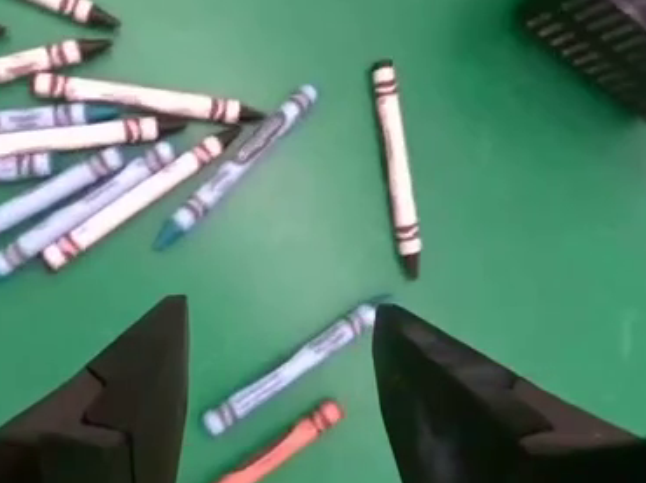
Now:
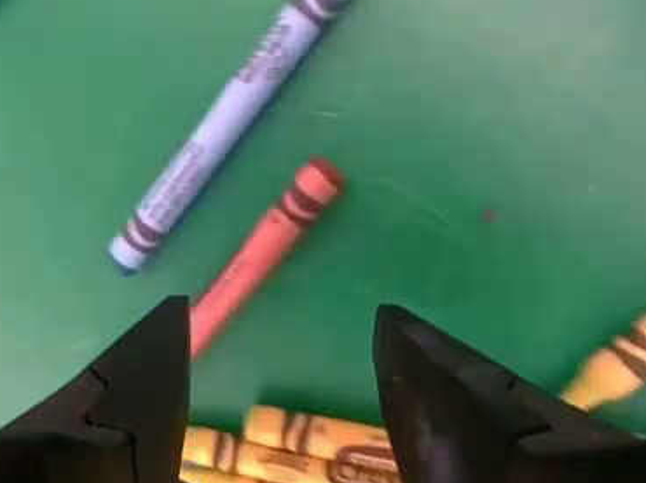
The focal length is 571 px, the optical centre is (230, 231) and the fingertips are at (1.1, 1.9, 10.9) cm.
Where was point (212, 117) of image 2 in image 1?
[290, 364]
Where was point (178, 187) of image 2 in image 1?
[262, 396]
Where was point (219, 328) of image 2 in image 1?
[259, 481]
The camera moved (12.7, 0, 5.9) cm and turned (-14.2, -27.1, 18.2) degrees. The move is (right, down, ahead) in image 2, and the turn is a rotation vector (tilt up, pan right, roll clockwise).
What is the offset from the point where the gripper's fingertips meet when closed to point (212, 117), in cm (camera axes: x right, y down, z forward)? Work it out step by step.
Match in image 1: (290, 364)
Lens distortion: small
Corrected for the turn = (290, 364) rotated by (14.2, 27.1, -18.2) degrees = (618, 153)
Shift in x = 618 - 212 = 406 px
Pixels from centre = 618 - 230 = 388 px
Depth = (focal length * move right - pixels from centre * move ahead) / shift = (571 * 12.7 - 388 * 5.9) / 406 = (7251.7 - 2289.2) / 406 = 4962.5 / 406 = 12.2 cm
Right of the camera = (x - centre x) * depth / focal length = (212 - 230) * 12.2 / 571 = -0.4 cm
Down from the camera = (y - centre y) * depth / focal length = (117 - 231) * 12.2 / 571 = -2.4 cm
From the fingertips = (right, down, depth) - fingertips = (-0.4, -2.4, 12.2) - (1.1, 1.9, 10.9) = (-1.5, -4.3, 1.3) cm
Between the fingers? no
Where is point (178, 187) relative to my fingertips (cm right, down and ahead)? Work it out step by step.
Match in image 1: (262, 396)
Lens distortion: small
Corrected for the turn = (262, 396) rotated by (14.2, 27.1, -18.2) degrees = (589, 197)
Shift in x = 589 - 178 = 411 px
Pixels from centre = 589 - 230 = 359 px
Depth = (focal length * move right - pixels from centre * move ahead) / shift = (571 * 12.7 - 359 * 5.9) / 411 = (7251.7 - 2118.1) / 411 = 5133.6 / 411 = 12.5 cm
Right of the camera = (x - centre x) * depth / focal length = (178 - 230) * 12.5 / 571 = -1.1 cm
Down from the camera = (y - centre y) * depth / focal length = (187 - 231) * 12.5 / 571 = -1.0 cm
From the fingertips = (right, down, depth) - fingertips = (-1.1, -1.0, 12.5) - (1.1, 1.9, 10.9) = (-2.2, -2.9, 1.6) cm
Between the fingers? no
